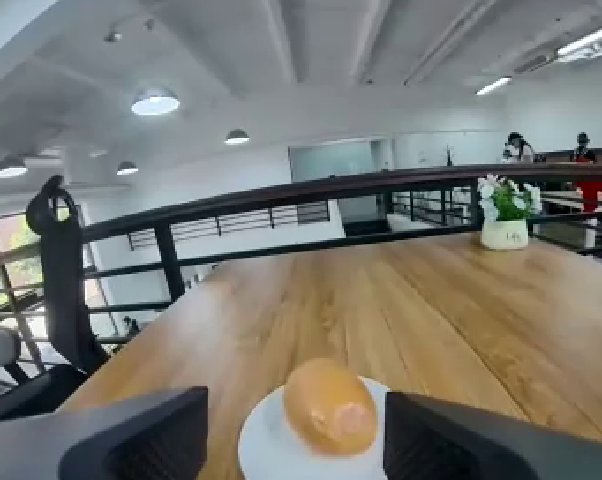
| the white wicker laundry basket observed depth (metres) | not in view |
